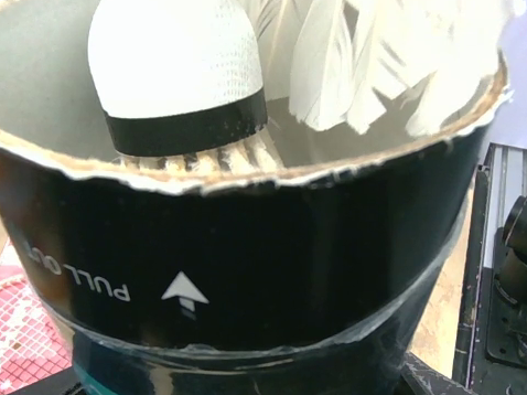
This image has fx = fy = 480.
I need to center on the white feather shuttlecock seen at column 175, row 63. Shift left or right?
Left

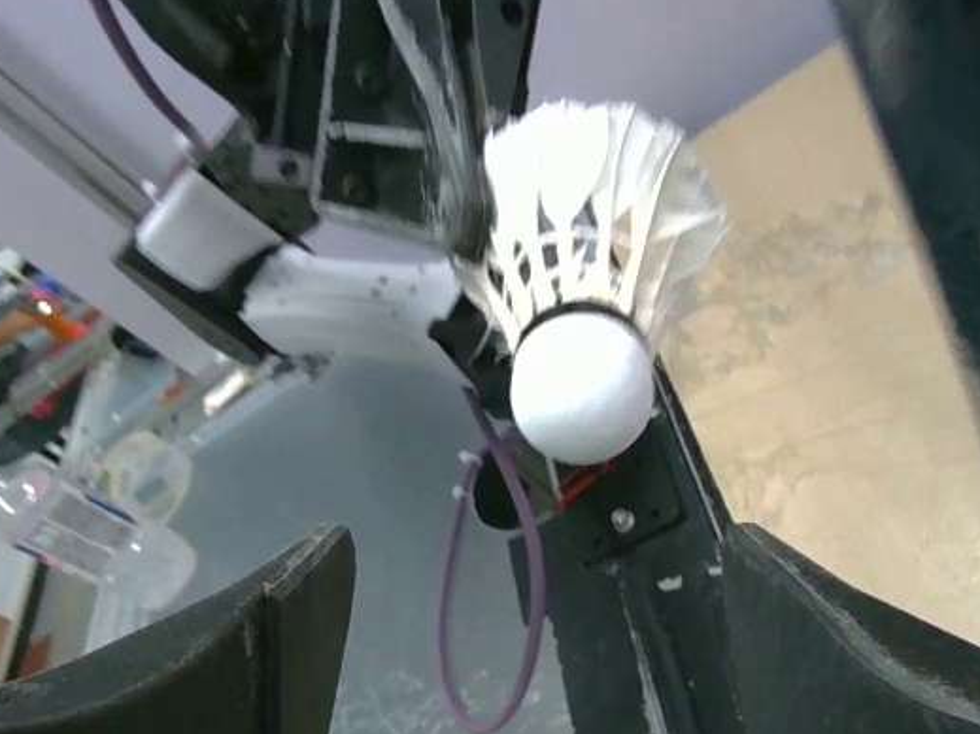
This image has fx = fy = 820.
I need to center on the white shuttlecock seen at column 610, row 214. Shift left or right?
Right

